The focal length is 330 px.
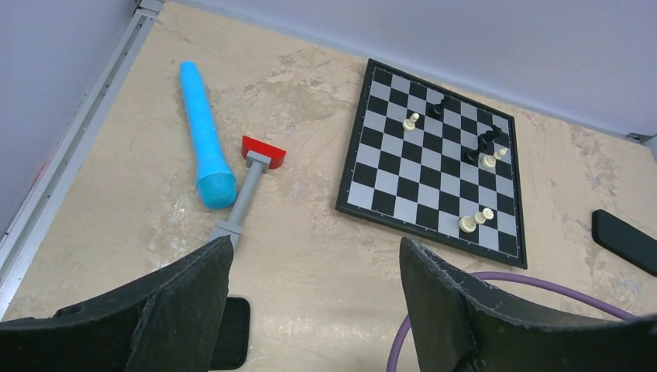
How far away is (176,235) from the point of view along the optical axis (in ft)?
1.325

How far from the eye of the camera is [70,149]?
424 millimetres

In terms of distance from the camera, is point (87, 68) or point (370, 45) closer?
point (87, 68)

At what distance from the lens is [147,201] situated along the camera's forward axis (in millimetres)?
412

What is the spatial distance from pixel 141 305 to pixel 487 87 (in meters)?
0.777

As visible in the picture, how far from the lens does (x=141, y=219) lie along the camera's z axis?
0.401 meters

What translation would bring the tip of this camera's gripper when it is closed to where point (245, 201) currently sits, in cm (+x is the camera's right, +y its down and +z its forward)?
(-10.4, -0.9, 27.4)

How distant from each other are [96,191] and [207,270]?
37.6cm

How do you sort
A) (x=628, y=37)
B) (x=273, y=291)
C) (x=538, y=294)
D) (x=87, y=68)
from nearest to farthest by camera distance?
(x=273, y=291) < (x=87, y=68) < (x=538, y=294) < (x=628, y=37)

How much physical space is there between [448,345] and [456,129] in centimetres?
56.4

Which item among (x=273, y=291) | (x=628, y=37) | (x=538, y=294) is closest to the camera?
(x=273, y=291)

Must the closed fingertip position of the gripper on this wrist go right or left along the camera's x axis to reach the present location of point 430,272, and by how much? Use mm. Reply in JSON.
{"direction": "right", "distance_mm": 38}

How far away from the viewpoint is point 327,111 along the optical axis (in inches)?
21.88

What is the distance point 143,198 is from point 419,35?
53.8 cm

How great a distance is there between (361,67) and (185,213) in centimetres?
40.9

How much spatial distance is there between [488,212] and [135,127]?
0.501 meters

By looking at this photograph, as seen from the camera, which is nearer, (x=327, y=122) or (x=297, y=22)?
(x=327, y=122)

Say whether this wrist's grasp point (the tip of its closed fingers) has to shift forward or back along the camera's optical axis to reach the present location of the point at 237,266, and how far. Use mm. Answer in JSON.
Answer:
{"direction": "forward", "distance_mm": 261}

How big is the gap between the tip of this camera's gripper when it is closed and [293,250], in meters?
0.299

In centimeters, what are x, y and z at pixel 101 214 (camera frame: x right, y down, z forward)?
(-27.5, 3.0, 39.0)

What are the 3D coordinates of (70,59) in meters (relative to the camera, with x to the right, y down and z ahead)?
(-0.345, -0.170, 0.432)

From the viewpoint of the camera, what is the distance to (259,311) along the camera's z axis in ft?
1.294

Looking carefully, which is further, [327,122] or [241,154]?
[327,122]

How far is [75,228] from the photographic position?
14.83 inches

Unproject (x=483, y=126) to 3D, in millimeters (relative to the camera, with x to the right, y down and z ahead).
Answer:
(282, -117, 622)

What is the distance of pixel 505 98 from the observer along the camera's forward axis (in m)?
0.723

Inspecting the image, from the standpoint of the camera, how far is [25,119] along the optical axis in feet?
1.242
